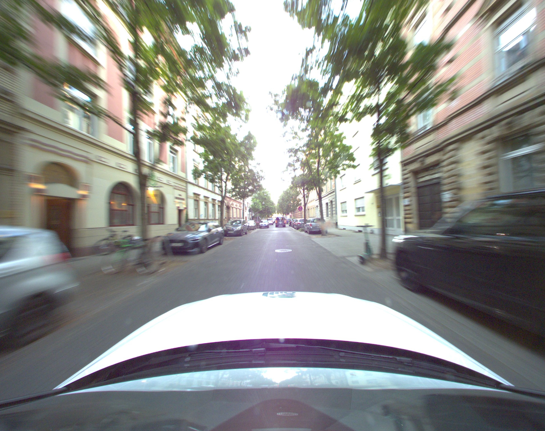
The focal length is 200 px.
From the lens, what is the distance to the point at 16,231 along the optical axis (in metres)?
2.74

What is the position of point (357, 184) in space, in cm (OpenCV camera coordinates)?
(701, -254, 1749)

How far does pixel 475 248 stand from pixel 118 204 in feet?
44.5

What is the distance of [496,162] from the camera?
20.9 ft

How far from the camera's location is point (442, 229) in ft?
9.90

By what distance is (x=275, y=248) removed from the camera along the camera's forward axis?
9.99 meters

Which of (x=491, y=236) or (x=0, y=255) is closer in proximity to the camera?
(x=491, y=236)

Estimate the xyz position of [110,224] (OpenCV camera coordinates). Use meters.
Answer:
(-8.19, 0.49, 10.06)

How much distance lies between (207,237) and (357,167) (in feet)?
45.5

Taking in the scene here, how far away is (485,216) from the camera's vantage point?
2643 millimetres

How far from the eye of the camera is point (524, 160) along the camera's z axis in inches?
247

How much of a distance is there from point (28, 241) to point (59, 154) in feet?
23.3

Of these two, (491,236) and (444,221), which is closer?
(491,236)

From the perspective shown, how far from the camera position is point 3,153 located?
19.4 ft

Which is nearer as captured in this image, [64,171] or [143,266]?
[143,266]

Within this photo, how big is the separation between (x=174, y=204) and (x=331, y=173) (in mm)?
13051

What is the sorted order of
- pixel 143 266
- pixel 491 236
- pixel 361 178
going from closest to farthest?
pixel 491 236
pixel 143 266
pixel 361 178

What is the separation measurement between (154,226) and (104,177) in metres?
4.48

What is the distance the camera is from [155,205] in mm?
13710

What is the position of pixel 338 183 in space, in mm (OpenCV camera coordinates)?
(7055, -3430, 23055)

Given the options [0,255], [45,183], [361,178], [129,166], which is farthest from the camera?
[361,178]

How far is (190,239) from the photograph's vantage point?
29.2 ft

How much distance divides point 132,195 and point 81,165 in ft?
11.3
